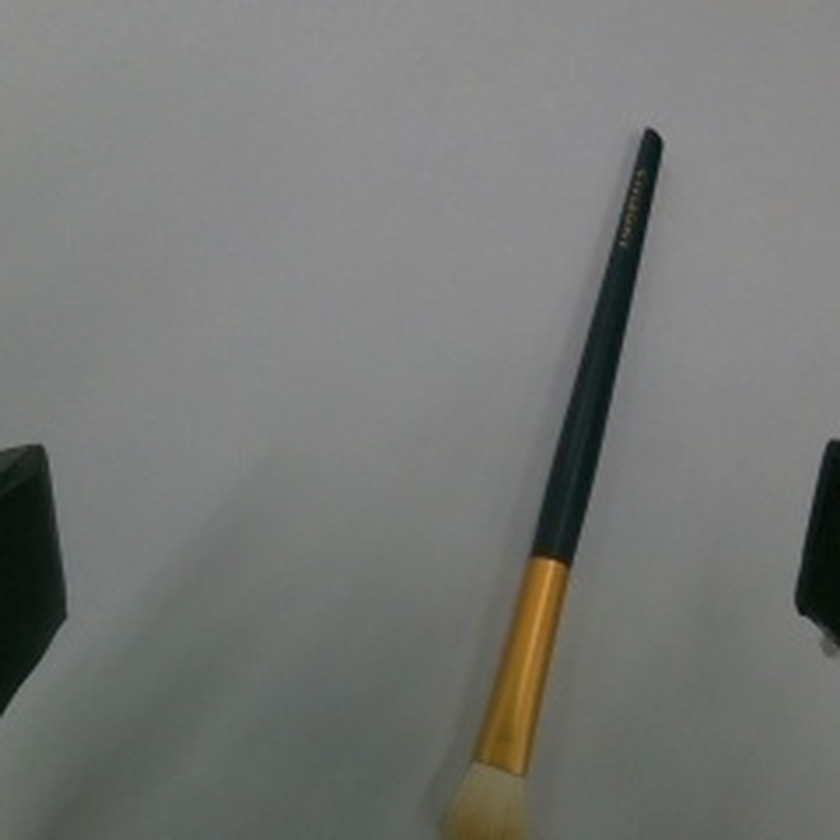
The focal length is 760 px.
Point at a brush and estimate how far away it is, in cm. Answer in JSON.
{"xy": [498, 796], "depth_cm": 12.0}
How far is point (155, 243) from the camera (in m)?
0.157
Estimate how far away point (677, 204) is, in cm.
17.0
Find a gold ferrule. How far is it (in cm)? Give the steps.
Position in the image: (505, 743)
Opposite edges: (498, 769), (550, 562)
Span in the image = √((550 - 498)² + (769 - 562)²) = 213 px
Physical span ≈ 3.5 cm
Depth = focal length × physical span / span in the image = 760 × 3.5 / 213 = 12.5 cm
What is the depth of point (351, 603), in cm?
13.5
